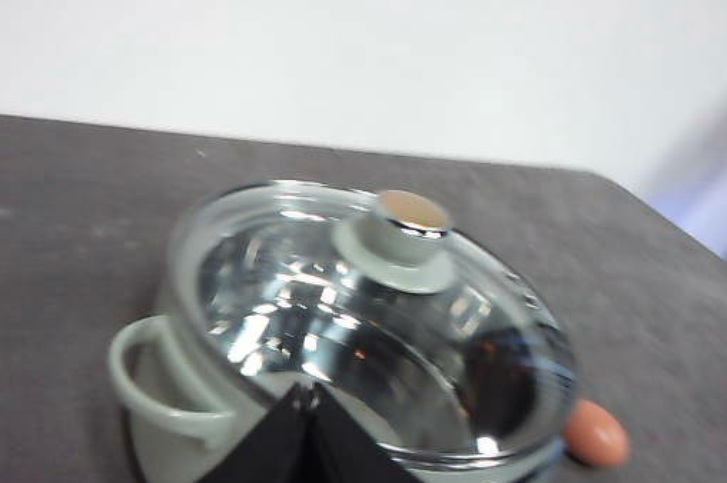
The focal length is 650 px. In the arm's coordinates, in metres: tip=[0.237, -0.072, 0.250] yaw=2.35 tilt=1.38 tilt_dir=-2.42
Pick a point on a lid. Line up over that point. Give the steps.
Lid: pixel (298, 307)
Where the gripper would land: below the image
Gap right in the image ≈ 0.039 m
Gap up in the image ≈ 0.275 m
Image right, in the arm's axes = (cos(yaw), sin(yaw)) = (cos(2.35), sin(2.35)) = (-0.703, 0.711)
Image up, in the arm's axes = (-sin(yaw), cos(yaw)) = (-0.711, -0.703)
Move = gap right · image right + gap up · image up = 0.039 · (-0.703, 0.711) + 0.275 · (-0.711, -0.703) = (-0.223, -0.166) m
Target = tip + move = (0.237, -0.072) + (-0.223, -0.166) = (0.014, -0.238) m
Distance to move = √((-0.223)² + (-0.166)²) = 0.278 m
Lined up before the move (within 0.02 m)? 0.278 ≥ 0.02, so no
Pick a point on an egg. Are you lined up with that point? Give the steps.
Egg: pixel (597, 437)
Where the gripper would land: below the image
Gap right in the image ≈ 0.286 m
Gap up in the image ≈ 0.257 m
Image right, in the arm's axes = (cos(yaw), sin(yaw)) = (cos(2.35), sin(2.35)) = (-0.703, 0.711)
Image up, in the arm's axes = (-sin(yaw), cos(yaw)) = (-0.711, -0.703)
Move = gap right · image right + gap up · image up = 0.286 · (-0.703, 0.711) + 0.257 · (-0.711, -0.703) = (-0.384, 0.023) m
Target = tip + move = (0.237, -0.072) + (-0.384, 0.023) = (-0.147, -0.049) m
Distance to move = √((-0.384)² + 0.023²) = 0.385 m
Lined up (within 0.02 m)? 0.385 ≥ 0.02, so no
